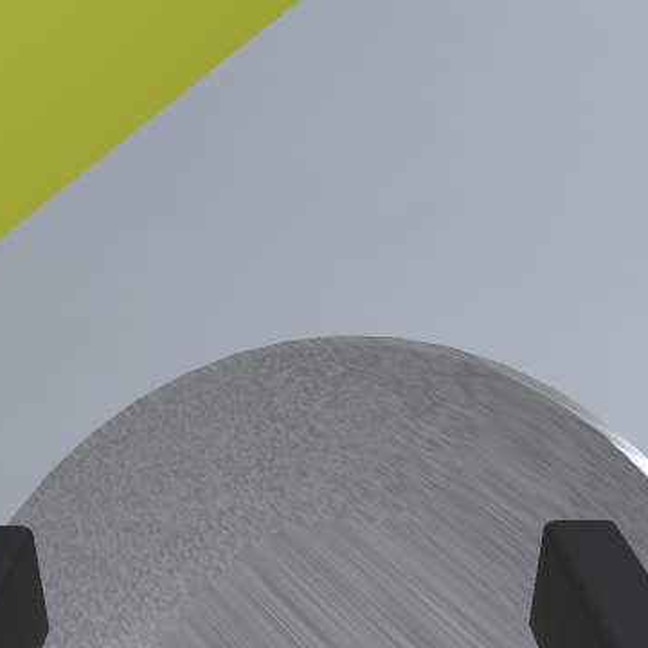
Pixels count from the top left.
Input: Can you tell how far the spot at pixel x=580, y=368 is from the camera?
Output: About 9.0 inches
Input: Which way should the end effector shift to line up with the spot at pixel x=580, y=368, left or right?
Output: Right
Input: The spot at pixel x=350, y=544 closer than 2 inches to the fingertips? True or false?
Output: False
